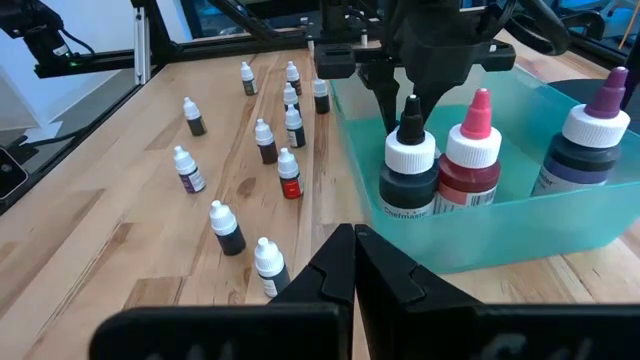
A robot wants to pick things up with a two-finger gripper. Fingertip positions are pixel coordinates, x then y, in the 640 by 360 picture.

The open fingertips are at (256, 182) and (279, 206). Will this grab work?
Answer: No

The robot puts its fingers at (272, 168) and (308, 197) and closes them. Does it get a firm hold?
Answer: Yes

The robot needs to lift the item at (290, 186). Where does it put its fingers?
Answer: [[265, 178], [317, 183]]

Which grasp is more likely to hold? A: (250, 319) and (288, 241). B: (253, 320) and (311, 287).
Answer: A

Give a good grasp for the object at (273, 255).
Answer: [[245, 288], [302, 265]]

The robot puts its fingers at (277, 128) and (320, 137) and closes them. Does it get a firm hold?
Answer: Yes

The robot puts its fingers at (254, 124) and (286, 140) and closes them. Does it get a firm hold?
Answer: No

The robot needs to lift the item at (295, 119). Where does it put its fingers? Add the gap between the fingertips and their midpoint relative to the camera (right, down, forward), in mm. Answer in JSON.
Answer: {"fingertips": [[279, 137], [312, 131]], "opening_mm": 38, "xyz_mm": [-32, -53, 363]}

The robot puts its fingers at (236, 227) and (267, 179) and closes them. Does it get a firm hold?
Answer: No

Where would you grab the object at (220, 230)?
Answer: [[205, 248], [254, 226]]

